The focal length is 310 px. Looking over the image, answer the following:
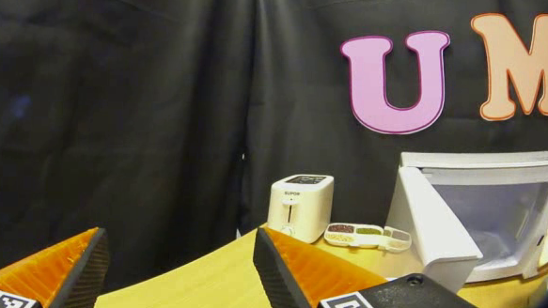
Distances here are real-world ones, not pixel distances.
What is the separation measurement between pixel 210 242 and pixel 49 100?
25.50 inches

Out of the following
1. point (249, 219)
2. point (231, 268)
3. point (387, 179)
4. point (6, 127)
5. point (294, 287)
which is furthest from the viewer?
point (249, 219)

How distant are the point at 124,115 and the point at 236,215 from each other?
56.5 cm

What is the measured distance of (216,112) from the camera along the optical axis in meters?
0.812

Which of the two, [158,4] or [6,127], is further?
[158,4]

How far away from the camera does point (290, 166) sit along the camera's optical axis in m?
0.931

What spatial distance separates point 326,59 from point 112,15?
607 millimetres

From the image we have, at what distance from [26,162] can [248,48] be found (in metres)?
0.756

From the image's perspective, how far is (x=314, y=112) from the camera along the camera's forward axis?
0.883m

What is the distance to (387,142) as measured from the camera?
0.789 m

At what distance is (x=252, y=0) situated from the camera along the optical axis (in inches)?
36.11

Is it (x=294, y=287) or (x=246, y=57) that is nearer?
(x=294, y=287)

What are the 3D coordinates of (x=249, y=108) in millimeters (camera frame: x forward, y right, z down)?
(952, -77, -165)

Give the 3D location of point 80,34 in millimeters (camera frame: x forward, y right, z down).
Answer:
(424, -348, -246)

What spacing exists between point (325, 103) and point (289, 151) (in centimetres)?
19.6

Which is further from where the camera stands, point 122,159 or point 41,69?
point 122,159

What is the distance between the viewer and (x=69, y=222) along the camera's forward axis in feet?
1.504

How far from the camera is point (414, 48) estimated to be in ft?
2.315

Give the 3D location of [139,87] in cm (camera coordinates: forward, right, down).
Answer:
(56.8, -27.9, -15.5)

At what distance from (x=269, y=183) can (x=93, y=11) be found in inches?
29.31

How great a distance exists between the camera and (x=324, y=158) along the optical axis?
0.881 meters

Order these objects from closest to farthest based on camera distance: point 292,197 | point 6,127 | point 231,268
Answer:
point 6,127, point 231,268, point 292,197

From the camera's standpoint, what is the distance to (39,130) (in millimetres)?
392
